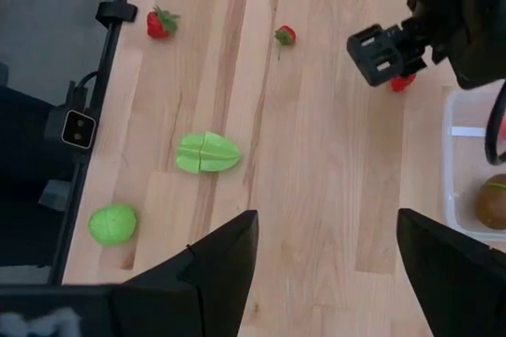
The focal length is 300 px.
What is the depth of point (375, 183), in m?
0.38
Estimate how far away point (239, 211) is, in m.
0.39
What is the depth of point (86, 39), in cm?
139.2
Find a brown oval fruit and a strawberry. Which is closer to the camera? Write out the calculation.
Brown oval fruit: at (503, 202), depth ~ 32.5 cm
Strawberry: at (161, 20), depth ~ 41.4 cm
Compare the depths: 32.5 < 41.4
Closer to the camera: brown oval fruit
